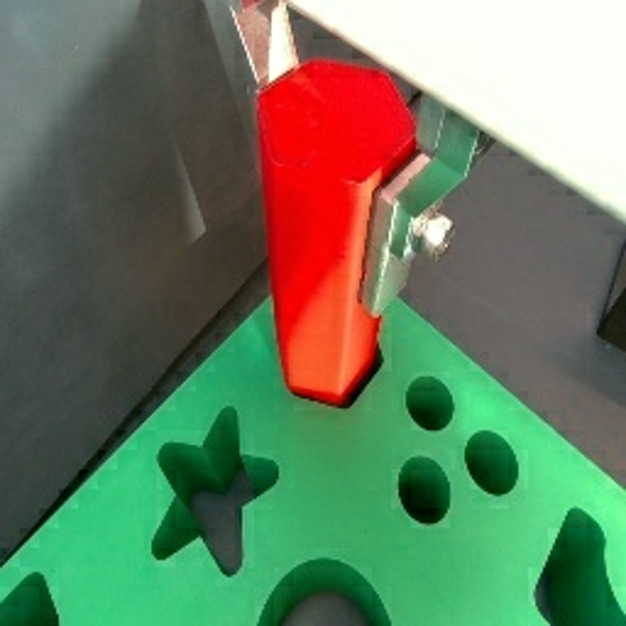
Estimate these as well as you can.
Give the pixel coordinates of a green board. <341, 490>
